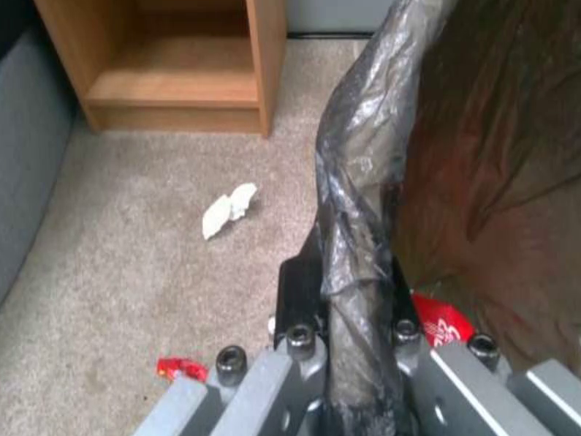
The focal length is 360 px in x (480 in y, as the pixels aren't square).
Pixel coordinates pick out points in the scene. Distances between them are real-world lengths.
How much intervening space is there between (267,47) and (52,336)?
55.4 cm

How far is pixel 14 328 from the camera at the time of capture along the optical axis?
581mm

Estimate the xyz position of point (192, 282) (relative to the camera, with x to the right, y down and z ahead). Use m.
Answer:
(-0.167, 0.083, 0.615)

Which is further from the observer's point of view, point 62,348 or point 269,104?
point 269,104

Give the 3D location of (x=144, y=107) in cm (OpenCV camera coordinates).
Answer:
(-32.3, -18.2, 80.7)

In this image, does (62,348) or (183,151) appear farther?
(183,151)

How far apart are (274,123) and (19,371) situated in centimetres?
57.6

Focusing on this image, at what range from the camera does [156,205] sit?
71.6cm

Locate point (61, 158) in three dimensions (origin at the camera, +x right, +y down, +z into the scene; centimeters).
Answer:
(-48.9, -9.5, 77.5)

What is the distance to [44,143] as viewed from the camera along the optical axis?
2.317 feet

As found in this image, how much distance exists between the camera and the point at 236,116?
0.791m

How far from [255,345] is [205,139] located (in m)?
0.408

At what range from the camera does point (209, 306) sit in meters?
0.587

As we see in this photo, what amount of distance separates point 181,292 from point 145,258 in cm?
9.7

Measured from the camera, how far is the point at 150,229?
2.247 ft

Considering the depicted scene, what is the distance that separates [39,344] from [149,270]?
18.3cm

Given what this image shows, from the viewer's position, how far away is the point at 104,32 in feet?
2.796

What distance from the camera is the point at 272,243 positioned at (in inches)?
25.45

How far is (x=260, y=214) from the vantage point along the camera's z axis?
2.244ft

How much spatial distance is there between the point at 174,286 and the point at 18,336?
24.6 cm

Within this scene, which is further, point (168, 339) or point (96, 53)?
point (96, 53)
